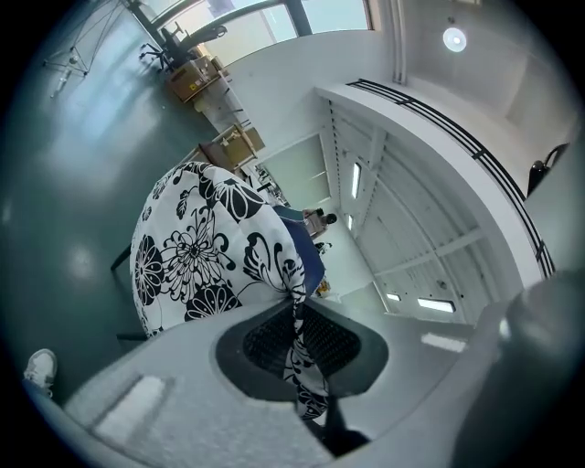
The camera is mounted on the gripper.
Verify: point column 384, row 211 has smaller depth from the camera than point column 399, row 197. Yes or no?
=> No.
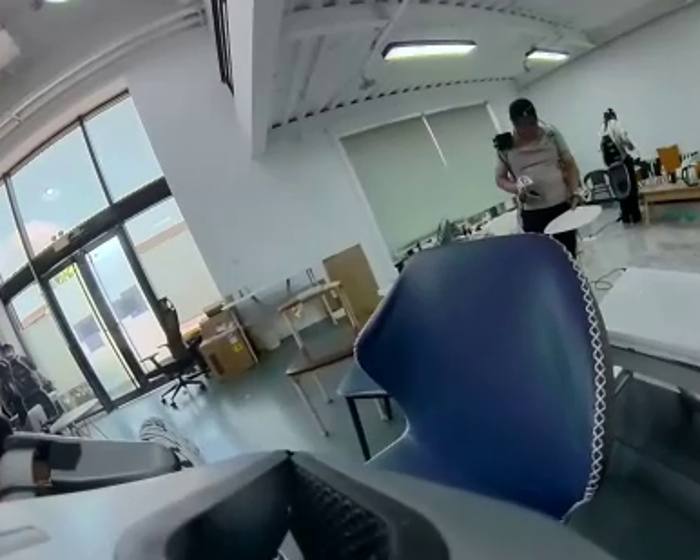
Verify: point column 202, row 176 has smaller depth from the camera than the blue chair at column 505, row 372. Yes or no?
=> No.
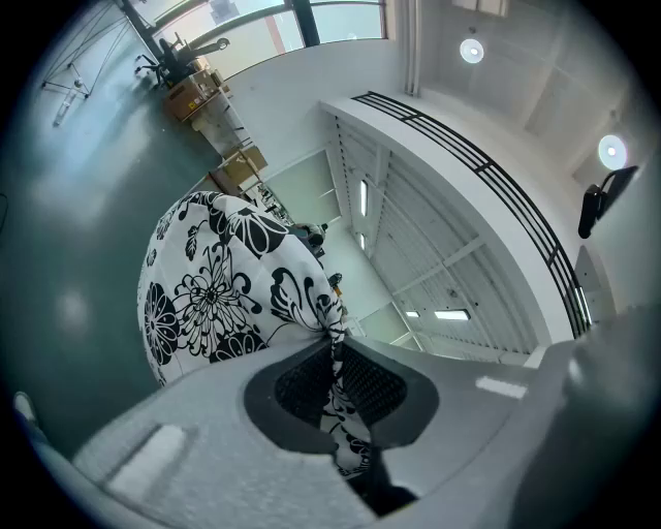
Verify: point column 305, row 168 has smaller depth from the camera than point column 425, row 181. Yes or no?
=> No.
